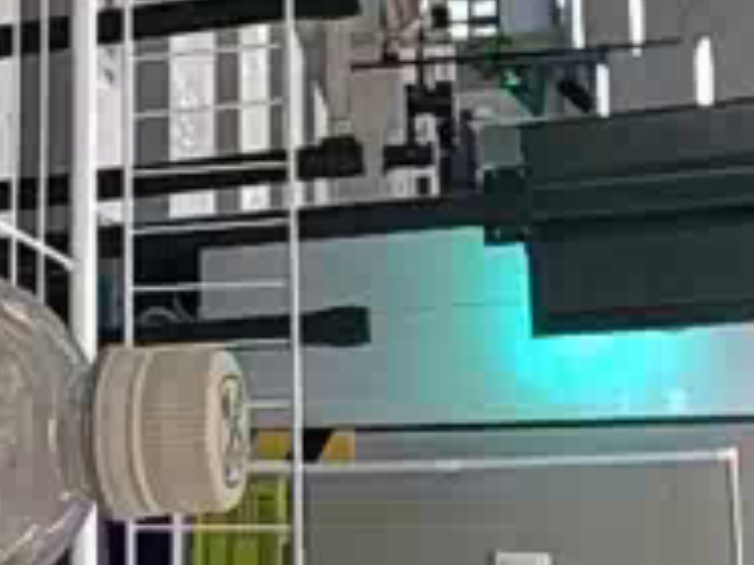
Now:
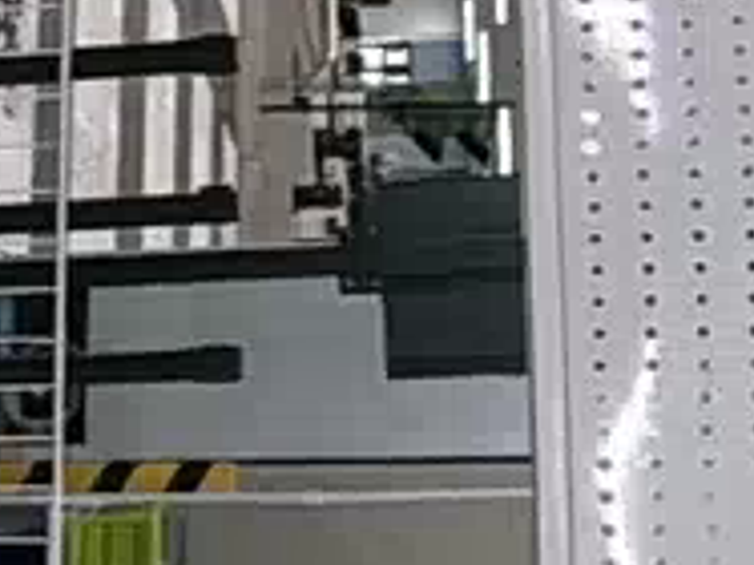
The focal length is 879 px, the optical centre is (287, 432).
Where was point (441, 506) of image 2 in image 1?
[577, 472]
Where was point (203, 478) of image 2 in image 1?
[324, 446]
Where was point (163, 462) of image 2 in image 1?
[280, 430]
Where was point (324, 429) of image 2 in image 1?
[448, 393]
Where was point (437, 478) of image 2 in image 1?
[572, 442]
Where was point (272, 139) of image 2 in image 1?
[362, 96]
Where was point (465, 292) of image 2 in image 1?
[631, 239]
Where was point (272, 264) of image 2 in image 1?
[411, 215]
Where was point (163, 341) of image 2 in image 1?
[276, 305]
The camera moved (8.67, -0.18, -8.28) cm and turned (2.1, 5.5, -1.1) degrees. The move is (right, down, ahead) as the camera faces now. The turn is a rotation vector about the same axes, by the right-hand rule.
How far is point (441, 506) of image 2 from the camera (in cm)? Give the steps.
Same point in image 1: (577, 472)
Lens distortion: small
With the camera's turn undone = (577, 472) rotated by (-2.1, -5.5, 1.1) degrees = (486, 508)
Parallax in x = 486 - 441 = 45 px
Pixels from centre = 486 - 287 = 199 px
Depth = (focal length * move right - pixels from centre * move ahead) / parallax = (879 * 8.67 - 199 * (-8.28)) / 45 = (7620.93 - (-1647.72)) / 45 = 9268.65 / 45 = 206.0 cm
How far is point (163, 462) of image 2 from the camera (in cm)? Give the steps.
Same point in image 1: (280, 430)
Lens distortion: small
With the camera's turn undone = (280, 430) rotated by (-2.1, -5.5, 1.1) degrees = (195, 461)
Parallax in x = 195 - 163 = 32 px
Pixels from centre = 195 - 287 = -92 px
Depth = (focal length * move right - pixels from centre * move ahead) / parallax = (879 * 8.67 - (-92) * (-8.28)) / 32 = (7620.93 - 761.76) / 32 = 6859.17 / 32 = 214.3 cm
